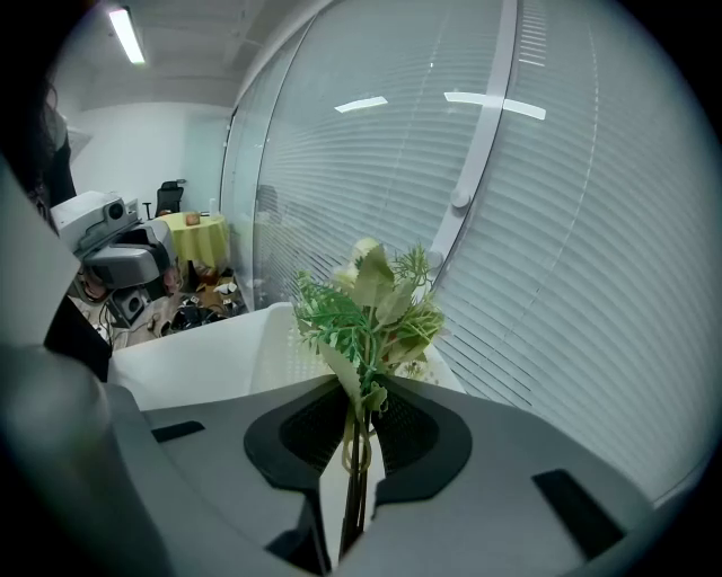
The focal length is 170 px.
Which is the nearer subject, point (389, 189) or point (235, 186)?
point (389, 189)

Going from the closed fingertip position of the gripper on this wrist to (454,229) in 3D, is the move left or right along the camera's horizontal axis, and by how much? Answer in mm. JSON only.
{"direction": "right", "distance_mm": 156}

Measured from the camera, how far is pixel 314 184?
479mm

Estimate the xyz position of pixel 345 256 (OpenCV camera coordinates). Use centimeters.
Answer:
(-4.3, -8.1, 43.9)

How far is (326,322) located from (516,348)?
0.306 meters

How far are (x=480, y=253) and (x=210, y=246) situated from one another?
1.793 m

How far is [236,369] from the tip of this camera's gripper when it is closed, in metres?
0.364

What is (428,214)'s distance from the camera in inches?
11.17

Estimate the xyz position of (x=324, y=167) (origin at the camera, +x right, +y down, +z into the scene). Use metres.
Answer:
(-0.111, -0.354, 0.435)

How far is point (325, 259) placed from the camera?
49.9 centimetres

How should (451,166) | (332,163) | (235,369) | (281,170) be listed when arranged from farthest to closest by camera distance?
(281,170)
(332,163)
(235,369)
(451,166)

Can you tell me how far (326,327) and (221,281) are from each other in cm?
189.8

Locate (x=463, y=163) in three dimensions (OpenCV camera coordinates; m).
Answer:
(0.167, -0.205, 0.221)

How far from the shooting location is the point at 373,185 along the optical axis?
34.4 cm

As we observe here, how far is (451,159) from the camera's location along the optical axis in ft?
0.758

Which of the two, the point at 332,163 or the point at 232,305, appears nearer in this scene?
the point at 332,163

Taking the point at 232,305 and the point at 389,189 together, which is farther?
the point at 232,305

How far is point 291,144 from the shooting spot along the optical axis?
53.1 cm

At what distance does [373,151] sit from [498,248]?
12.73 inches

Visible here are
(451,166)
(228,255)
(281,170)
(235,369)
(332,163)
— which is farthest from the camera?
(228,255)

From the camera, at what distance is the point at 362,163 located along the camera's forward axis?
35.0 cm

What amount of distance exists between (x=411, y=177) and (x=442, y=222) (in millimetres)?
114

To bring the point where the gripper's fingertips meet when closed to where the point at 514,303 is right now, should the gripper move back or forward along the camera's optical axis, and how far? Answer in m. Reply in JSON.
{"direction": "forward", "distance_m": 0.106}

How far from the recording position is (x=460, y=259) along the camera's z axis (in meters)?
0.262

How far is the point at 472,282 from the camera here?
0.255 m

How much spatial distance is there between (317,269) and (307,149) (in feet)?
1.382

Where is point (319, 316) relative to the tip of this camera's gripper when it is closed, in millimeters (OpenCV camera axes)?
(-21, -34, 2)
